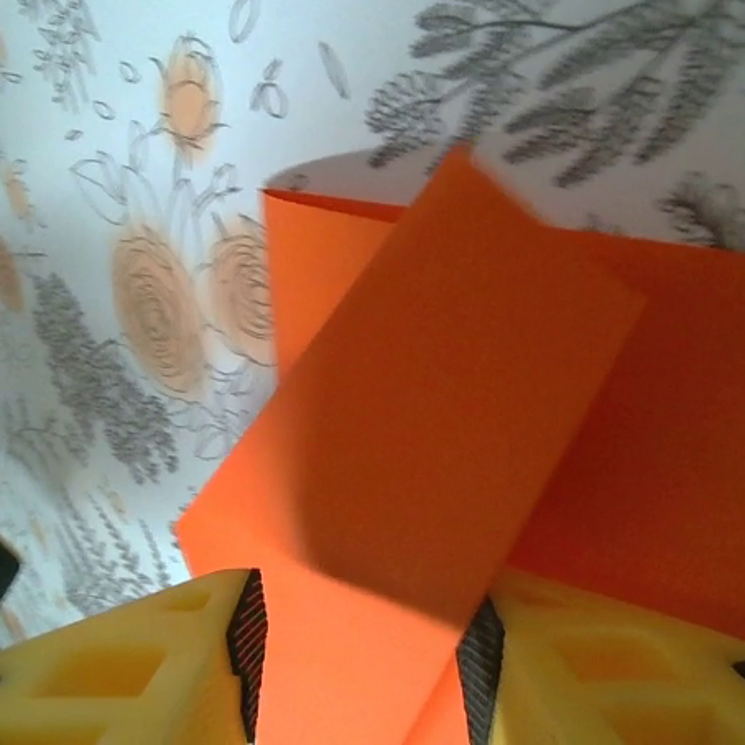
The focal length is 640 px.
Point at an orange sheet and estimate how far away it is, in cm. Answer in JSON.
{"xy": [379, 490], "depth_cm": 8.4}
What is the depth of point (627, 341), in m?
0.074
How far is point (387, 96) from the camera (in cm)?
8.8
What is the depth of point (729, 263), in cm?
6.5
